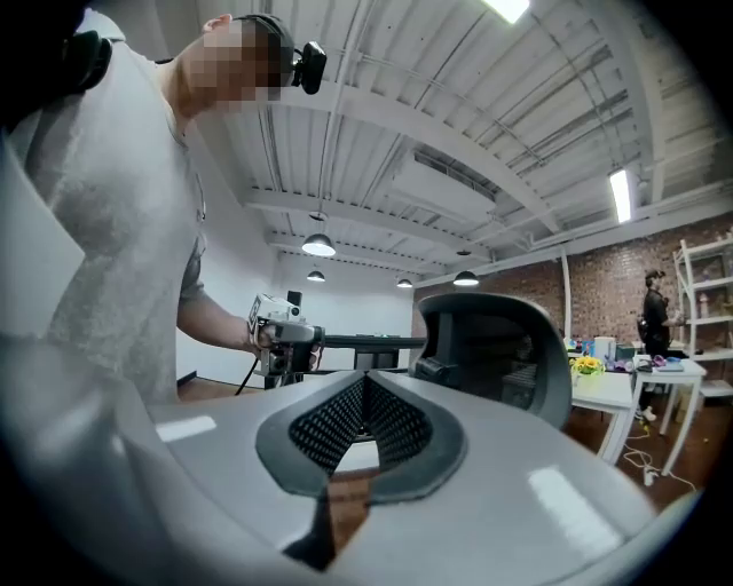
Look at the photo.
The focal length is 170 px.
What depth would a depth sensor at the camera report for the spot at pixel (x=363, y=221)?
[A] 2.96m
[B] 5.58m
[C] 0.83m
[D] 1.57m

A

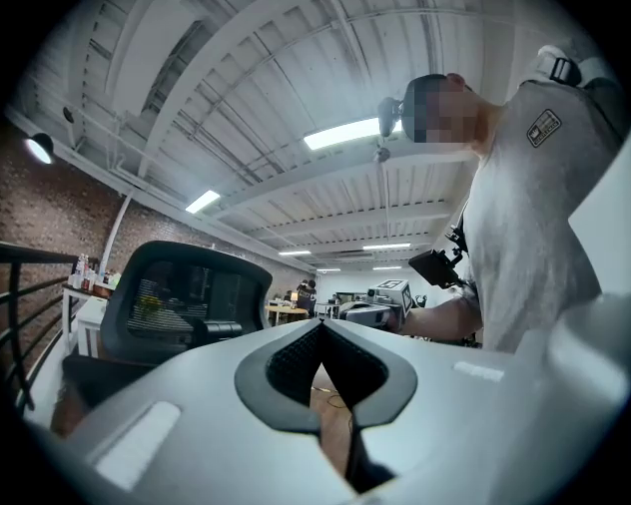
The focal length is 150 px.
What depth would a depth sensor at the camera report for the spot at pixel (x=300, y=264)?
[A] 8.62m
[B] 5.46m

B

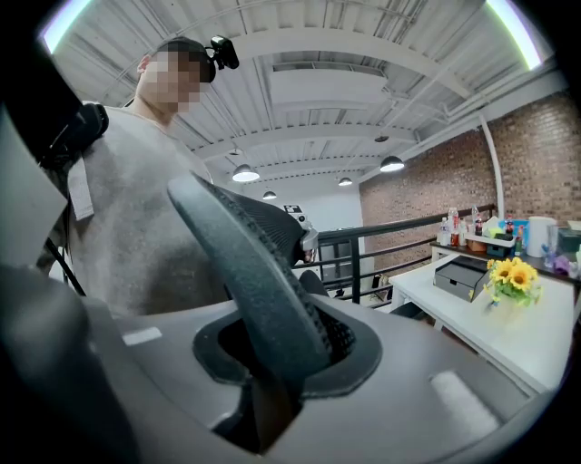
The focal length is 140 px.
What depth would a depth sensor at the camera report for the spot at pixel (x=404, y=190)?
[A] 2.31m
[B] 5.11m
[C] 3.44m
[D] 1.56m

C

